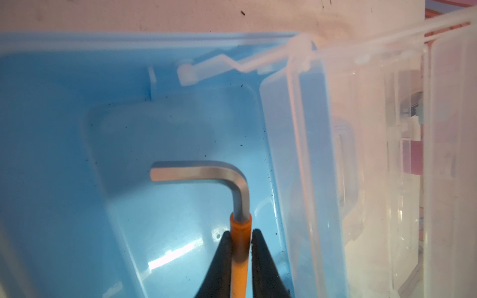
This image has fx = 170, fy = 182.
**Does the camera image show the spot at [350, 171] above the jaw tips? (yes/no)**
Yes.

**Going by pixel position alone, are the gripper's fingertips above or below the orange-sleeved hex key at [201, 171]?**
Below.

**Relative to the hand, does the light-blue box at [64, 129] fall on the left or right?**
left

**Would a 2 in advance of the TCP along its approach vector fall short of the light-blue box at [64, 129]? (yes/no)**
No.

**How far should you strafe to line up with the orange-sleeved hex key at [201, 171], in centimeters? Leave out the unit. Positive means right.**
-1.5

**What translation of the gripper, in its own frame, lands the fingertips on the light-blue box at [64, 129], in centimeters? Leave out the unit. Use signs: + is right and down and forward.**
[-10.6, -5.1, 3.5]

